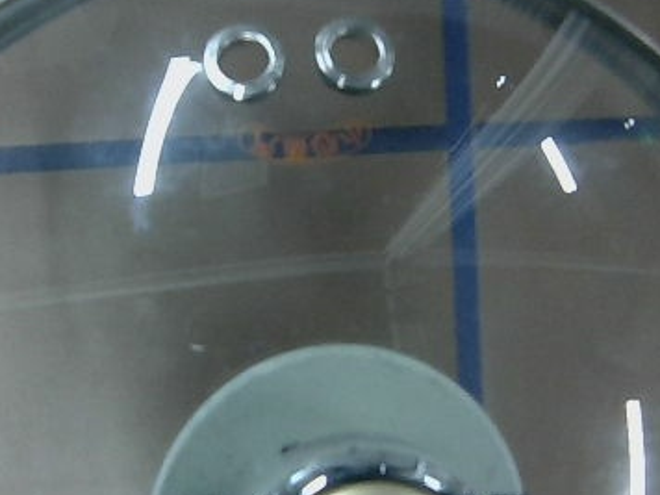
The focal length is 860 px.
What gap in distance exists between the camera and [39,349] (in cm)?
32.3

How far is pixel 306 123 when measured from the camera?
30.1cm

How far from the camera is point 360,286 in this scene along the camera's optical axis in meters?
0.335

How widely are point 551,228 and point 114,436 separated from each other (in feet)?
0.608

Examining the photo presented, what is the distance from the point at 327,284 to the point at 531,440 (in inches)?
3.91

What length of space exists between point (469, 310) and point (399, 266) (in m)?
0.035

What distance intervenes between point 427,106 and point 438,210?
3.8cm

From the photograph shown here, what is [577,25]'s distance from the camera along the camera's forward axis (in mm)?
202

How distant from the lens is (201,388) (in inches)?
13.06

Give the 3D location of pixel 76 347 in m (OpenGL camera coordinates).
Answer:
(-0.097, -0.038, -0.325)

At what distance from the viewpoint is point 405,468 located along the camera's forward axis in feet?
0.453

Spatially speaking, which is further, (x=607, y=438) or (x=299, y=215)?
(x=607, y=438)

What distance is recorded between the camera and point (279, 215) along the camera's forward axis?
1.019ft

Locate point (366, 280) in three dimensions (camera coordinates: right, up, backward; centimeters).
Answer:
(1.4, -1.3, -33.5)

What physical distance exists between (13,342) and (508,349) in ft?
0.626

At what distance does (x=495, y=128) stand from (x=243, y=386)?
18.5cm

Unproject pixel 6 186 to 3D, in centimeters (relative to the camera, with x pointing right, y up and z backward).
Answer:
(-12.1, 2.3, -31.5)

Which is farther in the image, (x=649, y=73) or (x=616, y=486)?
(x=616, y=486)

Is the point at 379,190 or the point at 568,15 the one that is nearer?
the point at 568,15

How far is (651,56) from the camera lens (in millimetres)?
203

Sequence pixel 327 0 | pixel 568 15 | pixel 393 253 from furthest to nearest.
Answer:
pixel 393 253 > pixel 327 0 > pixel 568 15

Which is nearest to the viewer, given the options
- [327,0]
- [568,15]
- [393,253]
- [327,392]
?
[327,392]

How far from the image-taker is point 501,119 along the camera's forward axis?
313 millimetres
